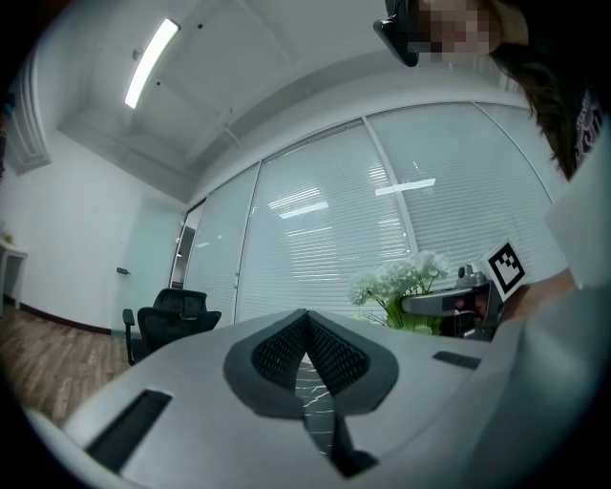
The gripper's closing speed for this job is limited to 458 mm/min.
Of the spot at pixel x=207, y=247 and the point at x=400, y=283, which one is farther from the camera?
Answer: the spot at pixel x=207, y=247
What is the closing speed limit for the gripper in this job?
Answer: The closing speed limit is 458 mm/min.
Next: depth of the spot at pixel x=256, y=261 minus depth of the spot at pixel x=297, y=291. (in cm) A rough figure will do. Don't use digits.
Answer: twenty-one centimetres
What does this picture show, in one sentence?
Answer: It shows a wide-angle view of an office from a gripper-mounted camera, with a chair, white flowers, and part of a person in view.
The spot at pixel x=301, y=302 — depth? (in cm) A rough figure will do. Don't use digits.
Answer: seventy-five centimetres
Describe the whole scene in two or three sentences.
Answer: A fisheye view shows a bright office with glass partitions, blinds and a wooden-look floor. A dark gripper is in the foreground over a pale surface, with a black office chair behind it and white flowers to the right. A person with long hair is partly visible at the upper right, near another device carrying a black-and-white square marker.
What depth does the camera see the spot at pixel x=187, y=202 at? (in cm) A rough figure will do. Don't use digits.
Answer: two hundred forty-one centimetres
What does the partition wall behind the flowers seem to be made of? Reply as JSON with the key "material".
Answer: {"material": "glass"}
